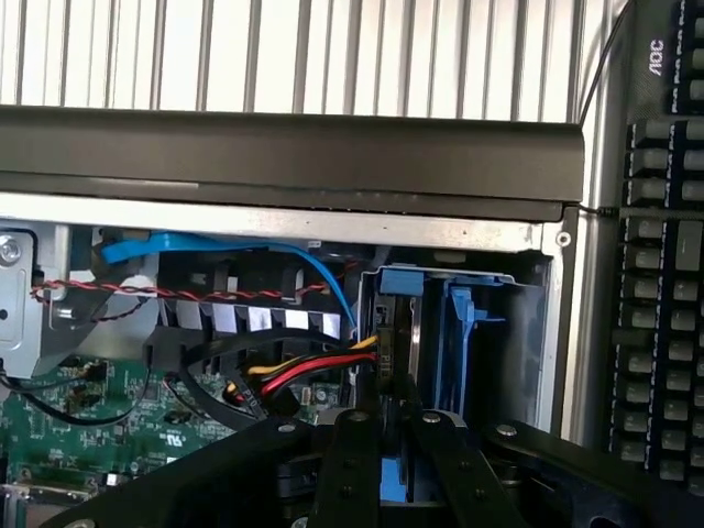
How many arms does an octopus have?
Eight

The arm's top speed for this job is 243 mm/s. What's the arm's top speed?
The arm's top speed is 243 mm/s.

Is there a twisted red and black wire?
Yes, a twisted red and black wire runs across the inside of the case.

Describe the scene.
An open computer case shows a green circuit board, several cables and some blue plastic parts. Black gripper fingers reach in from the bottom, near a bundle of yellow, red and black wires. A ridged, pale surface is at the top, and rows of keys are on the right.

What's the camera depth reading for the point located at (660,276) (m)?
~0.276 m

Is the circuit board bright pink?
No, it's green.

